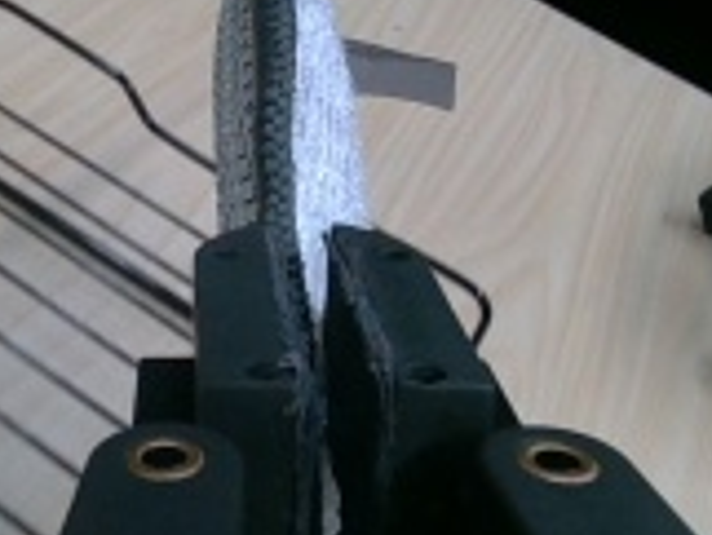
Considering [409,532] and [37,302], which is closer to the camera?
[409,532]

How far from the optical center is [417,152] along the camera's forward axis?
41.7 centimetres

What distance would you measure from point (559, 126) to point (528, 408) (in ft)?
0.60

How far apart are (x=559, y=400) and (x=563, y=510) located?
0.934 ft

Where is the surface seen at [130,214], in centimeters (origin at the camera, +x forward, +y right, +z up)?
(32.7, -7.9, 1.8)

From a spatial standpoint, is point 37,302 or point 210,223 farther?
point 210,223

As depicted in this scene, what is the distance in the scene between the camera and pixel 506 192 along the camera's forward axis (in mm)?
421

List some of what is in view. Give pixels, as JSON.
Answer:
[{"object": "slipper", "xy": [285, 95]}]

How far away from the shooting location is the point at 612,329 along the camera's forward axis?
0.39 metres

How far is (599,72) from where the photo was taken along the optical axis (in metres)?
0.53

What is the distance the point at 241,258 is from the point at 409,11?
422 millimetres

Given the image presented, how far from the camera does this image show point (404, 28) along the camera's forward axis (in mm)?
485

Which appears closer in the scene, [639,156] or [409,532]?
[409,532]

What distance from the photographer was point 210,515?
0.07m

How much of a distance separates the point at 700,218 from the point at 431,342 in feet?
1.33

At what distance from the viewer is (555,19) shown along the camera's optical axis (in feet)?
1.81

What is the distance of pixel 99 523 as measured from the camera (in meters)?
0.06

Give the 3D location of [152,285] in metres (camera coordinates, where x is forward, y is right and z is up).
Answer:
(0.308, -0.067, -0.006)
